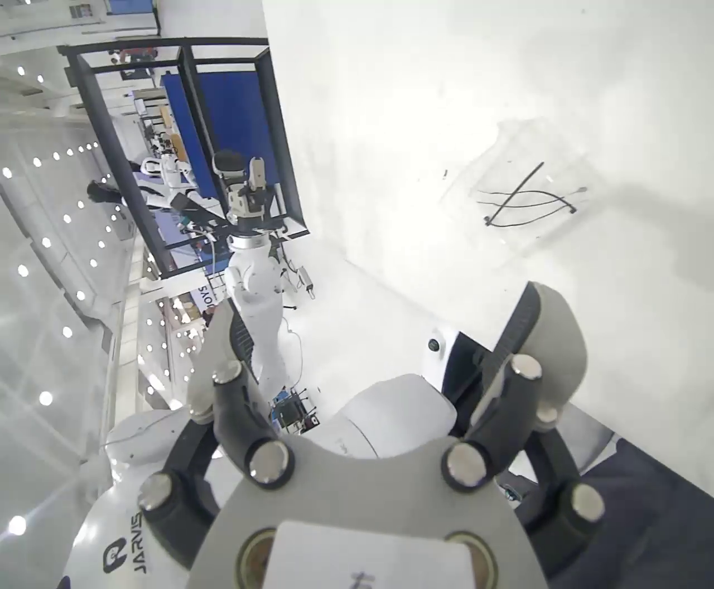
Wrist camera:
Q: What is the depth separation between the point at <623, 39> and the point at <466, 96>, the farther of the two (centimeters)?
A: 9.0 cm
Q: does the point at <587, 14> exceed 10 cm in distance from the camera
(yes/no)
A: Yes
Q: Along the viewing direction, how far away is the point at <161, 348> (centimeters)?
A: 390.2 cm
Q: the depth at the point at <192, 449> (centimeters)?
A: 7.1 cm
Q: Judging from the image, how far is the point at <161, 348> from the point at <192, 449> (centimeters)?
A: 519.8 cm
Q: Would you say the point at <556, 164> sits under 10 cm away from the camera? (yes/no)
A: No
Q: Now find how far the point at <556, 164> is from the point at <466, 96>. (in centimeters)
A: 11.3 cm
